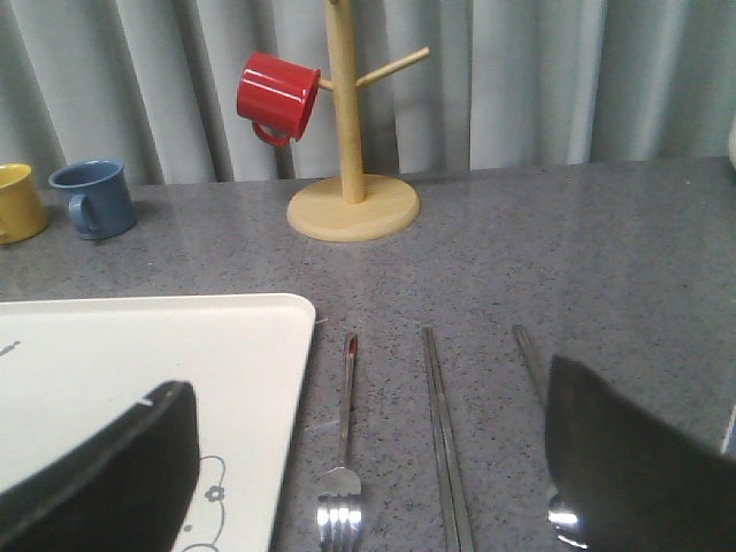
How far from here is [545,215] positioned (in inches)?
23.46

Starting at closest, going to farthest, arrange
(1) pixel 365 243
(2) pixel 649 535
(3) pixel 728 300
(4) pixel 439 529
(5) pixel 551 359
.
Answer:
(2) pixel 649 535, (4) pixel 439 529, (5) pixel 551 359, (3) pixel 728 300, (1) pixel 365 243

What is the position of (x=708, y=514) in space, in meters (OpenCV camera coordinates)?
(0.040, 0.029, 0.066)

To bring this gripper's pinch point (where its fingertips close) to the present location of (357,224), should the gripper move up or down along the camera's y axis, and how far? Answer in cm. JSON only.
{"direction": "up", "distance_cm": 7.1}

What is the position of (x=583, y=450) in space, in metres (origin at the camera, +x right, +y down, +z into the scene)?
(0.038, 0.033, 0.100)

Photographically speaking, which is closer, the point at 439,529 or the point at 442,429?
the point at 439,529

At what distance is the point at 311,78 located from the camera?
555 millimetres

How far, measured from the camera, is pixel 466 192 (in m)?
0.658

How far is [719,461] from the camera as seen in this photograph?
0.079 m

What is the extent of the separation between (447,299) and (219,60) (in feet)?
1.334

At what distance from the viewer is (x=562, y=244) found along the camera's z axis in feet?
1.787

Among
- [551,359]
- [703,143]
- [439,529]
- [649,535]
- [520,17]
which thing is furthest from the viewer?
[703,143]

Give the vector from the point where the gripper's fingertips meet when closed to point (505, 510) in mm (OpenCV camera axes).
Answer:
(75, 104, 198)

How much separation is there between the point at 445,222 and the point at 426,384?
0.241m

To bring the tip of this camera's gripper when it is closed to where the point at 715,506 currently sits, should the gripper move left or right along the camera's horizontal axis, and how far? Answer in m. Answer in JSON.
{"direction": "right", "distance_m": 0.039}

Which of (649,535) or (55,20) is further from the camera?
(55,20)

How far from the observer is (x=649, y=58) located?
64.9 cm

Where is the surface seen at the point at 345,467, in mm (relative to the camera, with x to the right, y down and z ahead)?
(-11, 123, 343)

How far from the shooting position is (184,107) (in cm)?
70.2

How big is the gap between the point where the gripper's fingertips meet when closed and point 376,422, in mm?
268

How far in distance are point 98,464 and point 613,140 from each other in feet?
2.416

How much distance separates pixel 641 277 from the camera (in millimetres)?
489

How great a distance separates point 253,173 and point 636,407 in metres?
0.689

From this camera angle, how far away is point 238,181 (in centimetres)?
74.7

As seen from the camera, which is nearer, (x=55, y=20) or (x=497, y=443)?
(x=497, y=443)

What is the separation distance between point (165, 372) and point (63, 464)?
0.366 m

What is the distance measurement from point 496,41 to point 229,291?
39.7 cm
